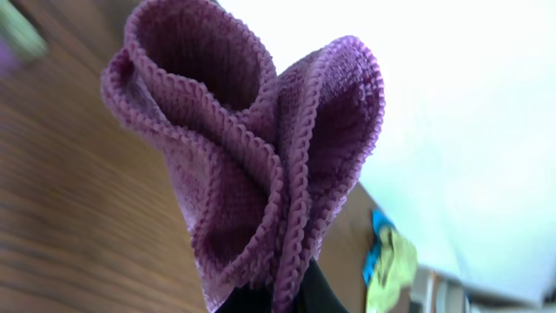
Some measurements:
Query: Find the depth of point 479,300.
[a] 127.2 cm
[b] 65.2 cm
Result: [a]
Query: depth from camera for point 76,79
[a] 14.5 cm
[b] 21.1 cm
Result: [b]
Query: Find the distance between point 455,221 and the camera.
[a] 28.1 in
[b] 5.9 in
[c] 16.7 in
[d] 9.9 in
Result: [a]
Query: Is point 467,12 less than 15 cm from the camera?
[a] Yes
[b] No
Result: [b]
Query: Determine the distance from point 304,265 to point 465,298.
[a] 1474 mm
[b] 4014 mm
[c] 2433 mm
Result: [a]
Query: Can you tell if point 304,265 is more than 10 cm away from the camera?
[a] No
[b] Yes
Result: [a]
